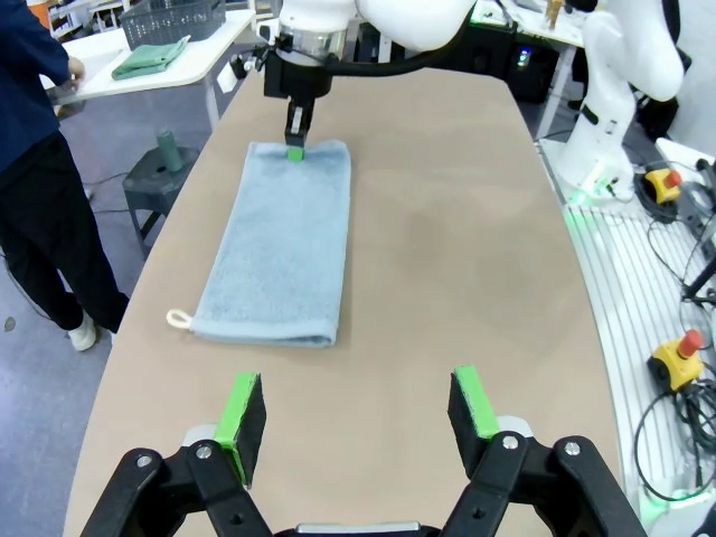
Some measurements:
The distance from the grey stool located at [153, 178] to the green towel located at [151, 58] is 541 millimetres.
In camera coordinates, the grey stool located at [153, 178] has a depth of 1305 millimetres.
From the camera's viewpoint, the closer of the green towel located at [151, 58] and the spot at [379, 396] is the spot at [379, 396].
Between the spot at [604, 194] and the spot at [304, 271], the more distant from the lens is the spot at [604, 194].
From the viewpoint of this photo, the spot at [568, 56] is 1633 millimetres away.
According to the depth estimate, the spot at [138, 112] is 2387 millimetres from the camera.
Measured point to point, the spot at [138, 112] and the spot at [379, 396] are 2808 millimetres apart.
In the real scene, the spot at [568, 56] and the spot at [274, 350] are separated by 2044 millimetres, point to point.
